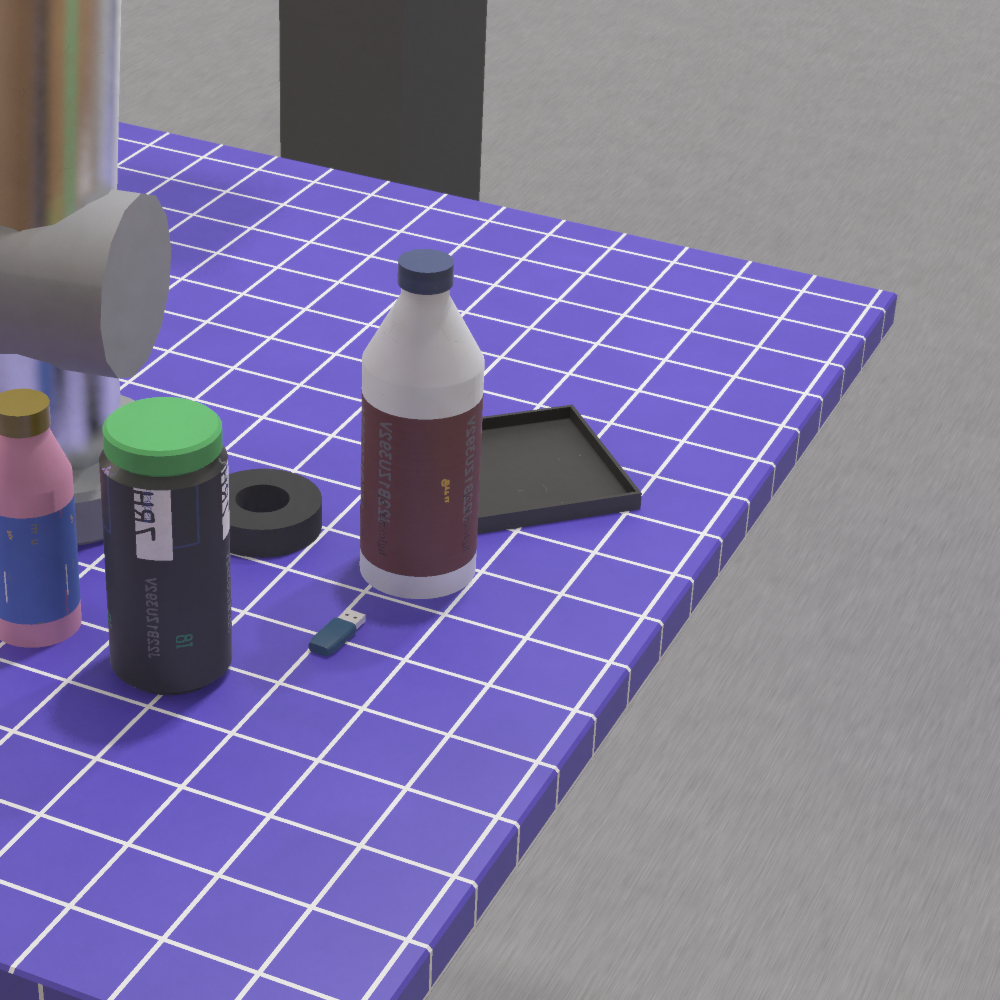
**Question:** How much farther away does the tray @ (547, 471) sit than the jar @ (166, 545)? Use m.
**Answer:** About 0.27 m.

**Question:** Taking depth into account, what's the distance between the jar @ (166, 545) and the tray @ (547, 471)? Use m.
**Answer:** About 0.33 m.

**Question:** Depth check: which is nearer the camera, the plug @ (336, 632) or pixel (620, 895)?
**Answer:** The plug @ (336, 632).

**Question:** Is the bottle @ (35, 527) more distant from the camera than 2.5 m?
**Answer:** Nope.

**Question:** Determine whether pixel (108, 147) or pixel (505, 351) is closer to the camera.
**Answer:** Pixel (108, 147).

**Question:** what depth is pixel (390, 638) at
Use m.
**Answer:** About 1.26 m.

